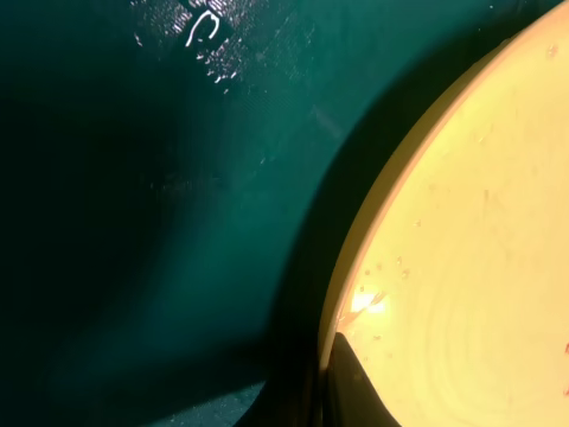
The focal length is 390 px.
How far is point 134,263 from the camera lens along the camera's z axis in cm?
7.6

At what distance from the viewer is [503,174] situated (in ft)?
0.309

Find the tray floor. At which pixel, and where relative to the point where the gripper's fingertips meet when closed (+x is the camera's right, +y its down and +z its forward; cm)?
(116,178), offset (-3.7, -4.0, -2.4)

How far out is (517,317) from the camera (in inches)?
4.48

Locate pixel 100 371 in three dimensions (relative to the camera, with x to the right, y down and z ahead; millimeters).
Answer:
(-37, 32, 80)

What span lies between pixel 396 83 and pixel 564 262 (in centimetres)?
8.4

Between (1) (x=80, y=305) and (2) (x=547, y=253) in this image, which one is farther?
(2) (x=547, y=253)

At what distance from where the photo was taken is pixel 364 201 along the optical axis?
88 millimetres

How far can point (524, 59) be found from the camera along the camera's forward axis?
8.7 centimetres

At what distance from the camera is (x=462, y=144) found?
0.288 ft

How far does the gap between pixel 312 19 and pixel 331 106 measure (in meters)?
0.017

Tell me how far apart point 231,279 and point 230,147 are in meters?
0.028

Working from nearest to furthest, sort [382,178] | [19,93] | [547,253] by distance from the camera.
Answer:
[19,93] < [382,178] < [547,253]

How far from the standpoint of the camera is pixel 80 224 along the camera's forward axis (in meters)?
0.071

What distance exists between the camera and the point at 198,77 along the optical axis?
0.070 m

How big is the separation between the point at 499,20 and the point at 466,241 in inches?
2.14

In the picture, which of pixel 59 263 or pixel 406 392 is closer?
pixel 59 263

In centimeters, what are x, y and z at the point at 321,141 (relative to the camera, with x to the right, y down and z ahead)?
(0.8, -1.5, 8.1)
